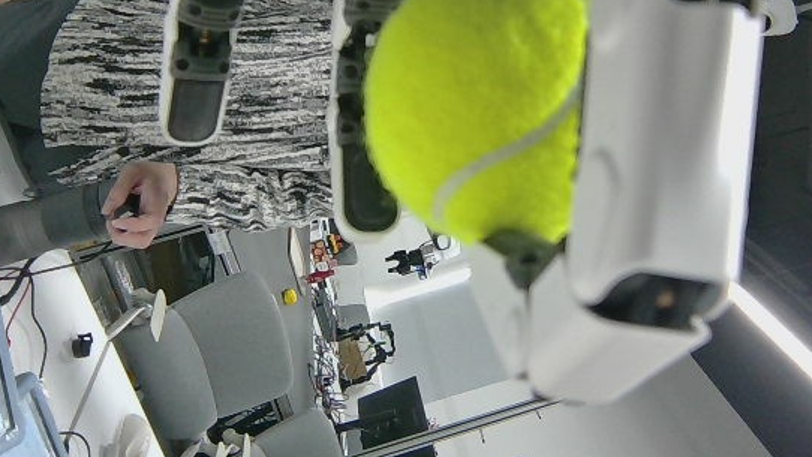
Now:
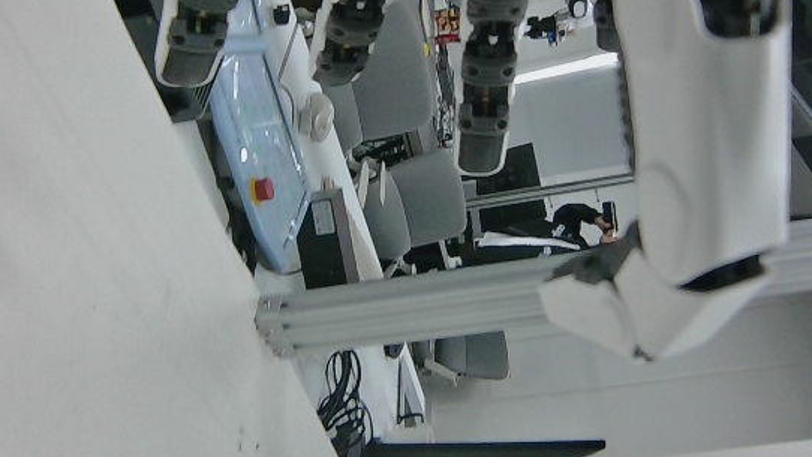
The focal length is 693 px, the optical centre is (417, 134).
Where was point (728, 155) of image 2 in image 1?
moved
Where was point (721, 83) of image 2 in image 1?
moved
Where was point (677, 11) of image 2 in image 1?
moved
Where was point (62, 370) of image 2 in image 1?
out of view
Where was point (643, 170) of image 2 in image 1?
on the gripper
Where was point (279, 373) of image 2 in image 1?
out of view
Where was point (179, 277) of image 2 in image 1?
out of view
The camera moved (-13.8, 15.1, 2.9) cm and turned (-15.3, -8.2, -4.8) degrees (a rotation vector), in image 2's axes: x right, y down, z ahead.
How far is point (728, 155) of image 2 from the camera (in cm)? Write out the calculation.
Match in image 1: it moved, so can't triangulate
Depth by eye ≈ 8.1 cm
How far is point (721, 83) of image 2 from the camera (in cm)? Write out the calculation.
Match in image 1: it moved, so can't triangulate
Depth by eye ≈ 7.7 cm
